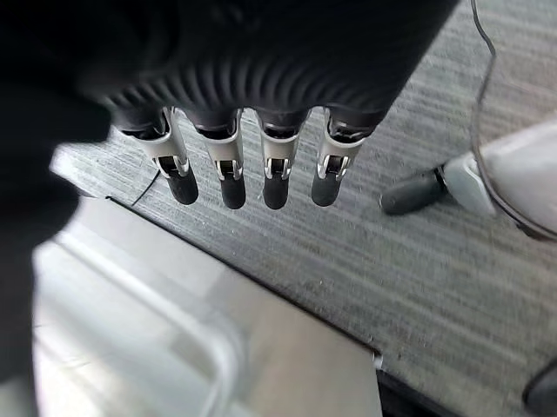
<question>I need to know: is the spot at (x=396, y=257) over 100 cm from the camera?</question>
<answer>No.</answer>
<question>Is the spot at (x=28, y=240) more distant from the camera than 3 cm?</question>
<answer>Yes.</answer>
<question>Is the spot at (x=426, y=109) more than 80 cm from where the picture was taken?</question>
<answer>No.</answer>
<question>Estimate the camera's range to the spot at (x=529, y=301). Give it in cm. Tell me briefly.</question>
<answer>The depth is 54.1 cm.</answer>
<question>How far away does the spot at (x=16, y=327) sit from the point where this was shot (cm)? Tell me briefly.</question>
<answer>Its depth is about 9.7 cm.</answer>
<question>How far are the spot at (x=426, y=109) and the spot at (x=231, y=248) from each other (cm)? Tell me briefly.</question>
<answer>55.5 cm</answer>
